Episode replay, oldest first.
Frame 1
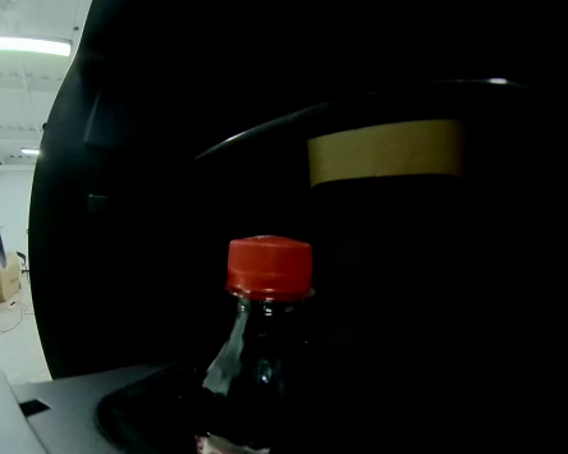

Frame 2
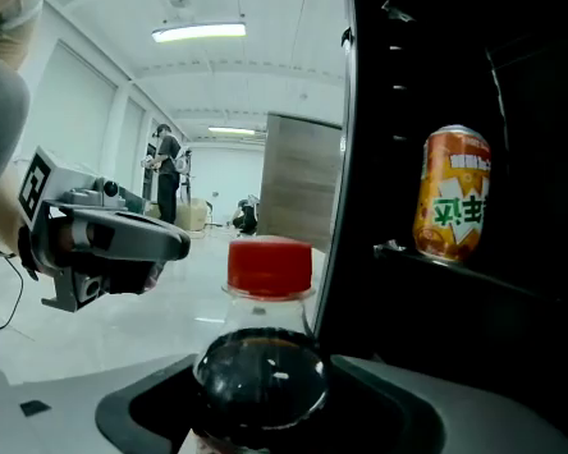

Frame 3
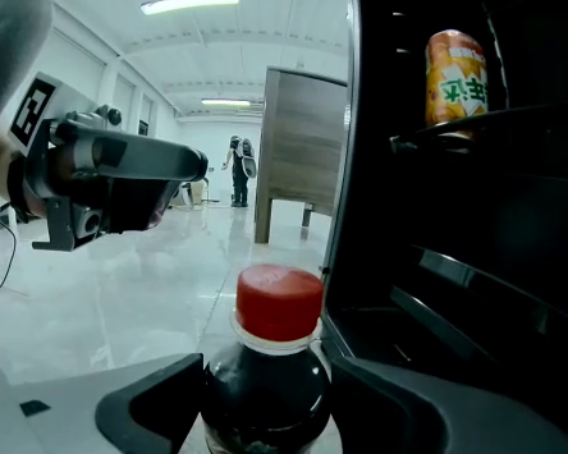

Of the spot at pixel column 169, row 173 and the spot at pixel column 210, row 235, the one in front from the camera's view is the spot at pixel column 169, row 173.
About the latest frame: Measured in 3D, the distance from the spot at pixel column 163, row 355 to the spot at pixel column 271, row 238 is 82.8 centimetres.
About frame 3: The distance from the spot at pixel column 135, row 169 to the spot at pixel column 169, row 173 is 2.6 centimetres.
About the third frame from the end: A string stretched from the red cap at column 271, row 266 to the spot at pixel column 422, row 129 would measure 10.6 centimetres.
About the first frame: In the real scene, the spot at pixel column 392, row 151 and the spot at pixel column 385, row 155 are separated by 0.5 centimetres, point to point.
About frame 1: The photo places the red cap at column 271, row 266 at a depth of 8.1 centimetres.
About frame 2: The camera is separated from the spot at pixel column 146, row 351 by 28.9 centimetres.
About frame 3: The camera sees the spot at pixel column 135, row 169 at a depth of 11.9 centimetres.
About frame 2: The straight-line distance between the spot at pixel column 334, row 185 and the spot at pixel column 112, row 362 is 95.1 centimetres.
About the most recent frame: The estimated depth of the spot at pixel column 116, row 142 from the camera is 10.9 centimetres.
